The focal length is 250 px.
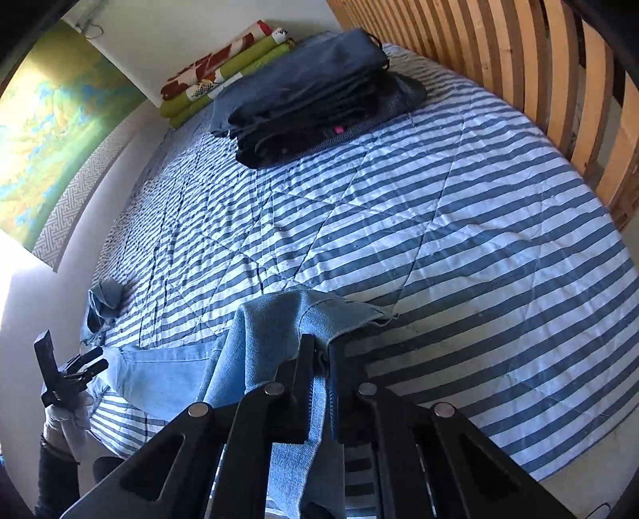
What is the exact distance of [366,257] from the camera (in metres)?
0.22

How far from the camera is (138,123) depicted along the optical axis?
103.2 cm

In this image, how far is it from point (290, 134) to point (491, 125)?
10.52 inches

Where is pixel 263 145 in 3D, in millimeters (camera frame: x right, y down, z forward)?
(-75, -176, 288)

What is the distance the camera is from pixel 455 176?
0.690ft

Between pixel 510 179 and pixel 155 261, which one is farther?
pixel 155 261

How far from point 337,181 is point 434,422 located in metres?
0.27

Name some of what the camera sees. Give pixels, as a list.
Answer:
- jeans (280, 319)
- wooden slat rail (519, 80)
- poster (52, 132)

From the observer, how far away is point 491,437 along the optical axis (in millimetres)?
114

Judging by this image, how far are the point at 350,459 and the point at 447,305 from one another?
0.463 ft

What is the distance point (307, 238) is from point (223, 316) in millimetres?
132

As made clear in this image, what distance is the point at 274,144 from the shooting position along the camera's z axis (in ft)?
0.96

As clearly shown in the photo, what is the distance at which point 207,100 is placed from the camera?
1.00 metres

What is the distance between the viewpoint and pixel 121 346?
1.272 feet

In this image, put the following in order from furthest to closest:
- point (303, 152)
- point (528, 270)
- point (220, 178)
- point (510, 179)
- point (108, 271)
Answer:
1. point (108, 271)
2. point (220, 178)
3. point (303, 152)
4. point (510, 179)
5. point (528, 270)

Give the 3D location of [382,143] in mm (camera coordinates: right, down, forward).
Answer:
(79, -170, 272)

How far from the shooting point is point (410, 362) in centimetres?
16.8

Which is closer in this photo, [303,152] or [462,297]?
[462,297]
